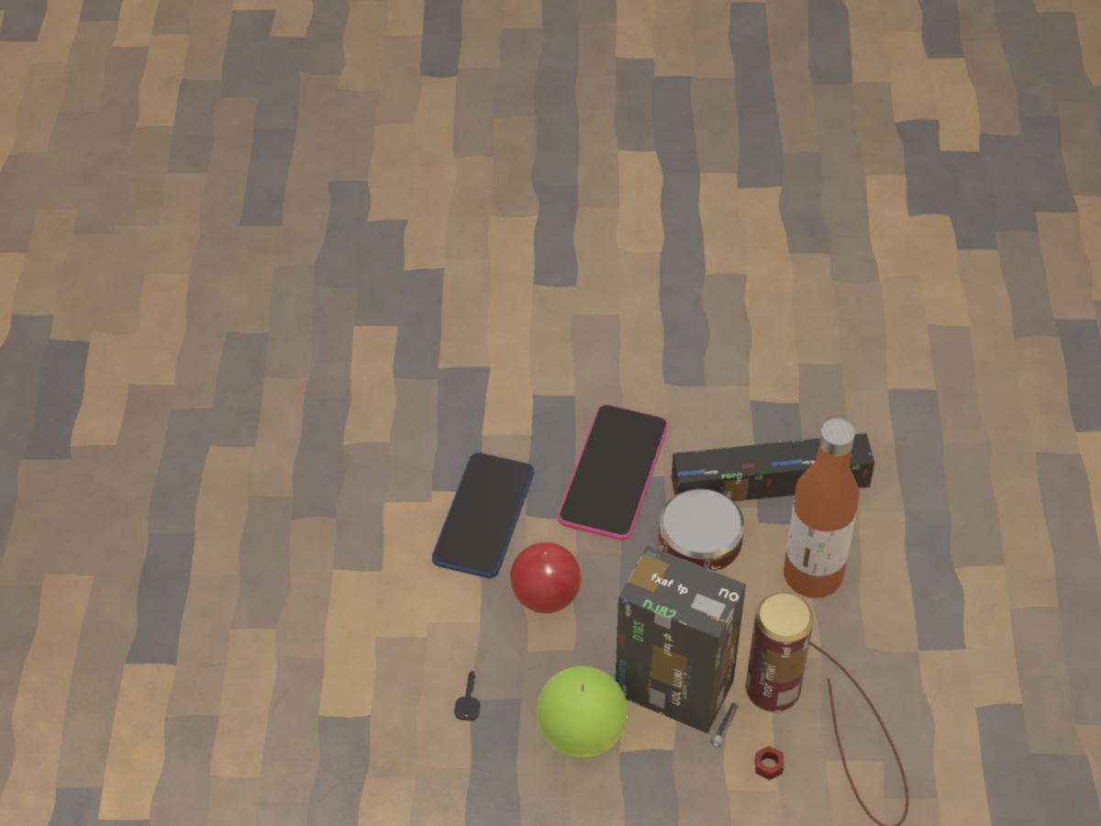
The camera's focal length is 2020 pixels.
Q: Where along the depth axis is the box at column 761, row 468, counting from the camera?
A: 204cm
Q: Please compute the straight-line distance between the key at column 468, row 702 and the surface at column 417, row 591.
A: 14cm
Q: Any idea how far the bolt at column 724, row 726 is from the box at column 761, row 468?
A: 28cm
